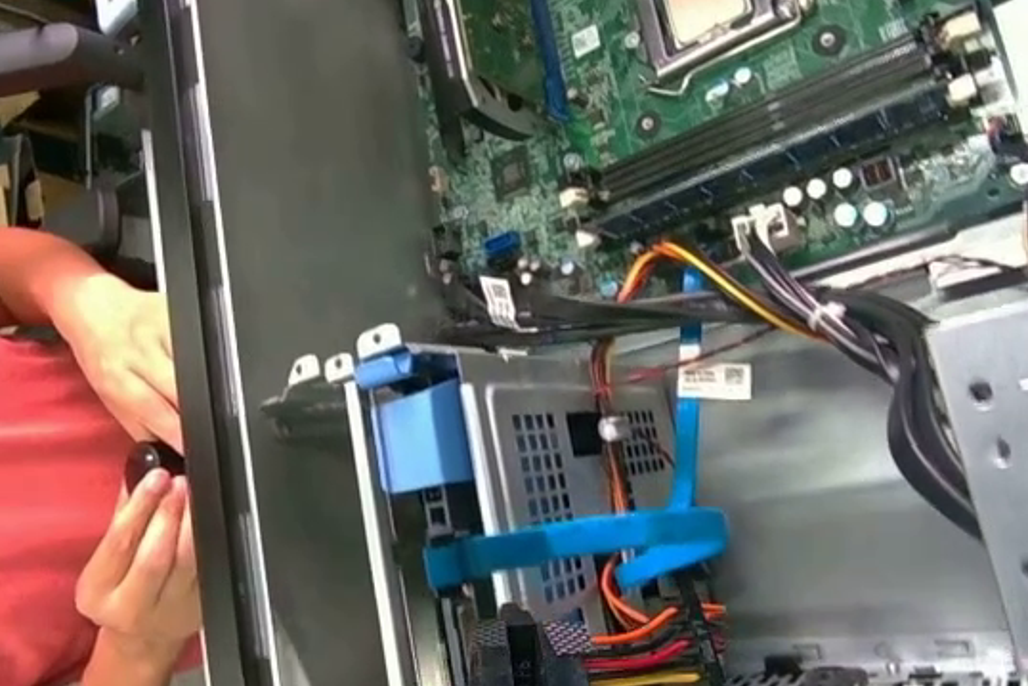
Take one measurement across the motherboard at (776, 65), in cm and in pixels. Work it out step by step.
Actual size ~ 24.9 cm
Opposite edges: (426, 107), (997, 40)
Apparent size = sqrt((997 - 426)**2 + (107 - 40)**2) = 575 px
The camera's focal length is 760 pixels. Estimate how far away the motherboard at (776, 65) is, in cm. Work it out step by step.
Distance = focal length * actual size / apparent size = 760 * 24.9 / 575 = 32.9 cm
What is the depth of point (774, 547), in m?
0.31
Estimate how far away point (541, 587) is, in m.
0.22
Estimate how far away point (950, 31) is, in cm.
24.4
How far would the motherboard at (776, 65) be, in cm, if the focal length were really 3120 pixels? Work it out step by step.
Distance = focal length * actual size / apparent size = 3120 * 24.9 / 575 = 135.1 cm
